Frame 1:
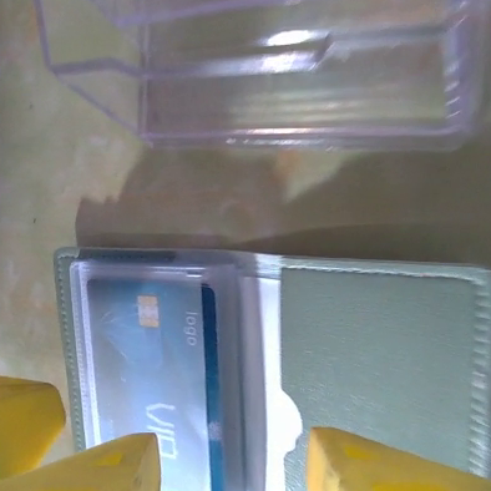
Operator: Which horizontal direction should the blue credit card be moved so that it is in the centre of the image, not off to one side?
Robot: Right.
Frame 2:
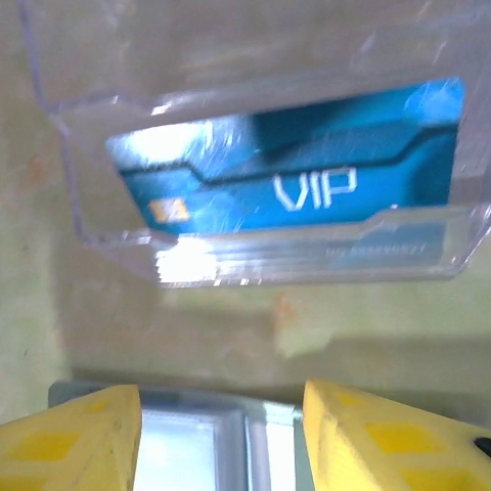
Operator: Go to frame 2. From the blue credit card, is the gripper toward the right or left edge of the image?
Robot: Left.
